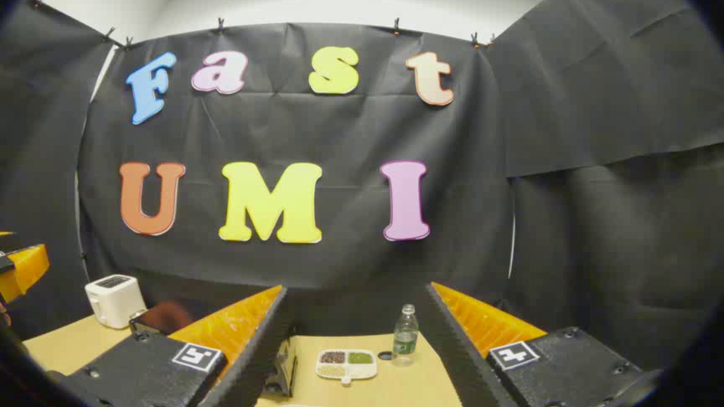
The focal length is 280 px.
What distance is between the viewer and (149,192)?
0.776 meters

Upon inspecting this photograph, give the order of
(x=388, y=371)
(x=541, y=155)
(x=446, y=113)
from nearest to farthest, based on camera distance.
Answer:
1. (x=388, y=371)
2. (x=541, y=155)
3. (x=446, y=113)

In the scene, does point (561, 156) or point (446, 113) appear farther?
point (446, 113)

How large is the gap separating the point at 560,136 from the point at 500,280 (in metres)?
0.639

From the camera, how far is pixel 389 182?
927mm

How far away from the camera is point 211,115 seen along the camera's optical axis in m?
0.855

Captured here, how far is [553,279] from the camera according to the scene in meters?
0.672

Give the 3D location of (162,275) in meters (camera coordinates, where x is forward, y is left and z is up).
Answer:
(0.773, 0.741, -0.326)

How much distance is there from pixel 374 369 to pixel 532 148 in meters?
0.939

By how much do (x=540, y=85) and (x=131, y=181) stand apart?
1.562 meters

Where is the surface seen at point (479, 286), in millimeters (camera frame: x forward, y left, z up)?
(913, -450, -367)

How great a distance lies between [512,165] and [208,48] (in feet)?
4.598

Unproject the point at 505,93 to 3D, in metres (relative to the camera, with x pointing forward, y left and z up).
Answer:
(0.912, -0.607, 0.504)

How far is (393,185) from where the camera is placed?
0.924m

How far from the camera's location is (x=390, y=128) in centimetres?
93.7

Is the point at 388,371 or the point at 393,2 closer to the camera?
the point at 388,371

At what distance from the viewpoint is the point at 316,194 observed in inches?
35.52

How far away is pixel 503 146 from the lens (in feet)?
3.131

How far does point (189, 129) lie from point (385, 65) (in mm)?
837

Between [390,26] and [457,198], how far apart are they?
92.2cm

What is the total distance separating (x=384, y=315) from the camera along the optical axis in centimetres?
88.9

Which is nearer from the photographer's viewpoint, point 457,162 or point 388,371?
point 388,371

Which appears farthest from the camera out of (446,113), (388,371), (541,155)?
(446,113)
